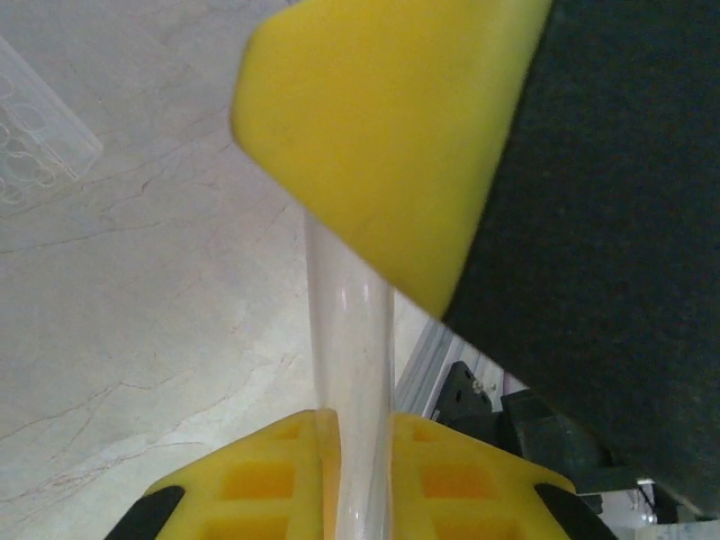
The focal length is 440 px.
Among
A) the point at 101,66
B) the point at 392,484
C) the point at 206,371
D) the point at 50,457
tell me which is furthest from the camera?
the point at 101,66

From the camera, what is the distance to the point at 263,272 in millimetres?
325

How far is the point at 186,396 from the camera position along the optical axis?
0.250m

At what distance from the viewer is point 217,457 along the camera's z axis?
0.071m

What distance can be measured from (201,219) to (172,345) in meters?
0.091

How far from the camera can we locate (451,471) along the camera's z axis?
0.229ft

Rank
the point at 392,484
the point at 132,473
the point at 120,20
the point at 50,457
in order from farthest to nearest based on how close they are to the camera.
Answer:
the point at 120,20 → the point at 132,473 → the point at 50,457 → the point at 392,484

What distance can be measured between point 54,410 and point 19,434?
0.051 ft

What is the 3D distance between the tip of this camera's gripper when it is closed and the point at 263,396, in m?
0.208

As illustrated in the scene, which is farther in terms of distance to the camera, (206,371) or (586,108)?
(206,371)

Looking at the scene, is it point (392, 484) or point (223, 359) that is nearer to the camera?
point (392, 484)

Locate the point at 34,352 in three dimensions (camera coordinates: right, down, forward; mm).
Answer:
(-150, 38, 205)

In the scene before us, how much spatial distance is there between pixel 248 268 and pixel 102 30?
0.615 ft

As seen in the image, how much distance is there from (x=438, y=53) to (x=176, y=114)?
0.323m

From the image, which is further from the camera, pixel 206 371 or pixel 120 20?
pixel 120 20

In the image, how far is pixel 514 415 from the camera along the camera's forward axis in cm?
32.8

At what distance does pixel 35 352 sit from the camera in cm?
20.5

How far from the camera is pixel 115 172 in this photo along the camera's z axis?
0.267m

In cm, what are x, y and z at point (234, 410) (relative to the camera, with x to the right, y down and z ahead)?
(-7.3, 8.5, 26.9)

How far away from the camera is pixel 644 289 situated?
3.7 cm

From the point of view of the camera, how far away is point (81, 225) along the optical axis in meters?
0.241

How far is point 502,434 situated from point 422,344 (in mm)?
121

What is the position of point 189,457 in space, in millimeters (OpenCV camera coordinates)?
(-90, 101, 239)

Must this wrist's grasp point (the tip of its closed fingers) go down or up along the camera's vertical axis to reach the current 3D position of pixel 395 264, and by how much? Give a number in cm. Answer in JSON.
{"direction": "up", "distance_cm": 3.6}

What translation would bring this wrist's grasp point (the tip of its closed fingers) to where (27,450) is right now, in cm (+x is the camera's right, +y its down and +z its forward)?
(-14.3, 4.3, 9.8)

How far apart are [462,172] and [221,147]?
1.083ft

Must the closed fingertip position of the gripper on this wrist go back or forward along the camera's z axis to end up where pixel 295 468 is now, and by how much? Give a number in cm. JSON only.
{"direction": "back", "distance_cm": 2.5}
